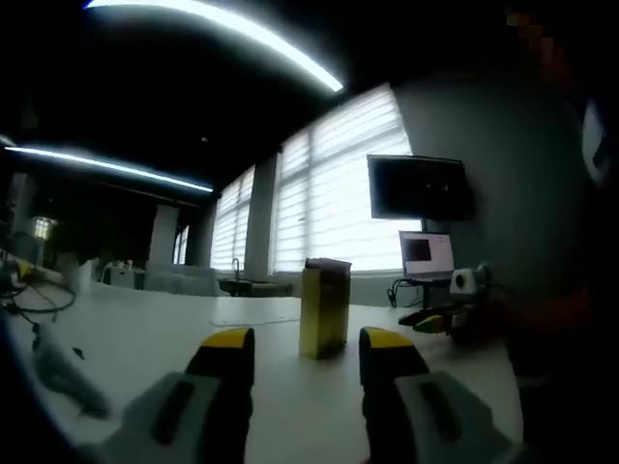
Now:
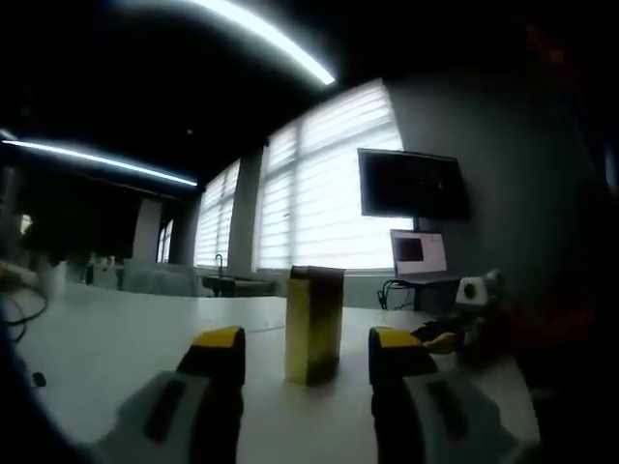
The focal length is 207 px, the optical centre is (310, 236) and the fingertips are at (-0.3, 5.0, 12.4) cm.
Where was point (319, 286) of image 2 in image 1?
[328, 275]
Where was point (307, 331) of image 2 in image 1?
[317, 316]
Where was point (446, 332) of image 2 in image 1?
[434, 314]
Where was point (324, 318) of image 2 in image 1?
[333, 308]
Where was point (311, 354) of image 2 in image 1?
[321, 338]
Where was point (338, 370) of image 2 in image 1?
[345, 350]
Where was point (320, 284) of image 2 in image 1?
[329, 272]
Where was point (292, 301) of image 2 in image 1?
[305, 295]
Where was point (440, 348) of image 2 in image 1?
[429, 328]
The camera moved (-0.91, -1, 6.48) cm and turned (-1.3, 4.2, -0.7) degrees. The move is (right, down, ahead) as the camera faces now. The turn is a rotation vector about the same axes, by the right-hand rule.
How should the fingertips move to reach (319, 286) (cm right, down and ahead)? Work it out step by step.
In image 1: (328, 275)
Lens distortion: small
Corrected for the turn = (328, 275) rotated by (1.3, -4.2, 0.7) degrees = (312, 270)
Parallax in y = 270 - 286 = -16 px
Pixels from centre = 270 - 236 = 34 px
Depth = (focal length * move down - pixels from centre * move ahead) / parallax = (207 * (-1) - 34 * 6.48) / (-16) = (-207 - 220.32) / (-16) = -427.32 / (-16) = 26.7 cm
Right of the camera: about 1.2 cm
Down from the camera: about 6.6 cm
Offset = (right, down, depth) - fingertips = (1.2, 6.6, 26.7) - (-0.3, 5.0, 12.4) = (1.5, 1.6, 14.3) cm
Between the fingers? no
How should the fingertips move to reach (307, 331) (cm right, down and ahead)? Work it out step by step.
In image 1: (317, 316)
Lens distortion: too large to triangulate
Estimated depth: about 24.8 cm
Right of the camera: about -0.5 cm
Down from the camera: about 12.2 cm
Offset = (right, down, depth) - fingertips = (-0.5, 12.2, 24.8) - (-0.3, 5.0, 12.4) = (-0.2, 7.2, 12.4) cm
Between the fingers? no
